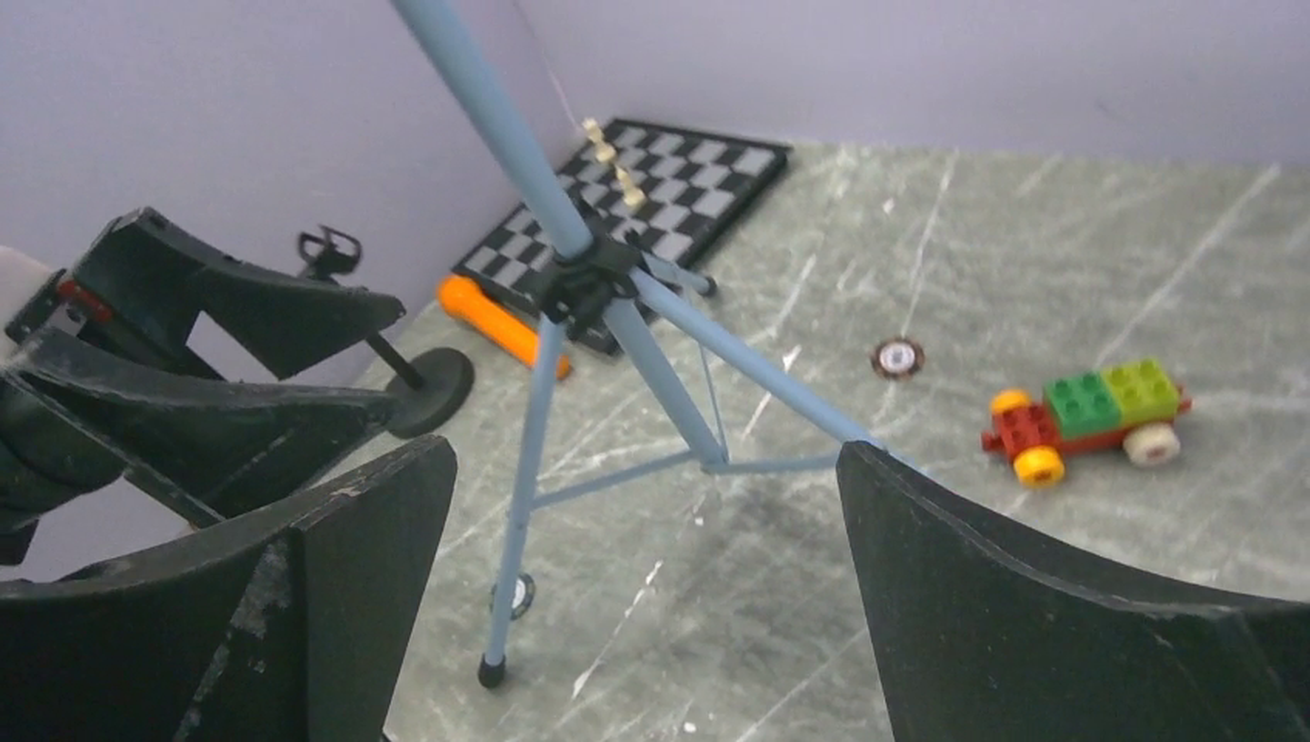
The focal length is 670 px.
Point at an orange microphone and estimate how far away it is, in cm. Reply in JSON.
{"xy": [461, 297], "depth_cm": 76.5}
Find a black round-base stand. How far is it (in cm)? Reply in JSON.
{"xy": [434, 398], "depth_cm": 70.8}
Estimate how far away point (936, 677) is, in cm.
9.4
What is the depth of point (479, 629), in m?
0.527
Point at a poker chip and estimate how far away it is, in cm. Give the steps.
Position in the image: (898, 354)
Opposite edges: (870, 358), (923, 358)
Size in the image = 923 - 870 = 53 px
True size ~ 4.0 cm
Distance = focal length * true size / size in the image = 670 * 4.0 / 53 = 50.6 cm
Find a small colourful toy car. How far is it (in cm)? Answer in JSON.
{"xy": [1106, 408], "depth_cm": 39.6}
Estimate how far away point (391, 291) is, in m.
0.864
